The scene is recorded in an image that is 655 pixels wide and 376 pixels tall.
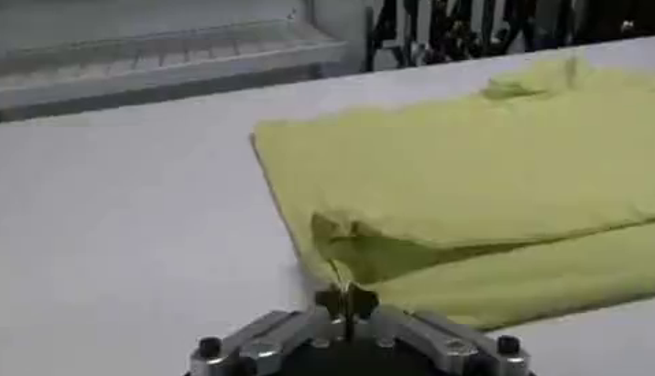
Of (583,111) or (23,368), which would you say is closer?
(23,368)

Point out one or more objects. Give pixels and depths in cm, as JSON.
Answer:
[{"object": "folded hem", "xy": [350, 238], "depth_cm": 28.2}]

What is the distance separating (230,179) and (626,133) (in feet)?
1.14

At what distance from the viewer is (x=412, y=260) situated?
10.59 inches

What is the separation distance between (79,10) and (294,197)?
1.11 meters

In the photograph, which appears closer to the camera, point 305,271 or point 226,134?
point 305,271

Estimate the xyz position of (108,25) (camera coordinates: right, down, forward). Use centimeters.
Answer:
(-57.5, -42.7, 116.4)

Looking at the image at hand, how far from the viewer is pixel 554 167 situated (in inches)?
14.06

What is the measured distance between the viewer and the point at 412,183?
1.134 ft

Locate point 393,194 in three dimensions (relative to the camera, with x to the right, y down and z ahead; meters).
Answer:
(0.048, 0.005, 0.333)

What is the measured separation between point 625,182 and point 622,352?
16.5cm

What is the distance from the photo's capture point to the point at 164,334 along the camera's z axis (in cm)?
22.8

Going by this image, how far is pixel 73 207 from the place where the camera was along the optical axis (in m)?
0.34

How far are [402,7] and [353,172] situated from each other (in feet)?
3.19

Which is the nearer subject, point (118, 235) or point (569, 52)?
point (118, 235)

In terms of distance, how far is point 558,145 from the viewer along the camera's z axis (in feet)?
1.27

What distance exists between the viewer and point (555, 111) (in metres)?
0.45

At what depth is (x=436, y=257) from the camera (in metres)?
0.27
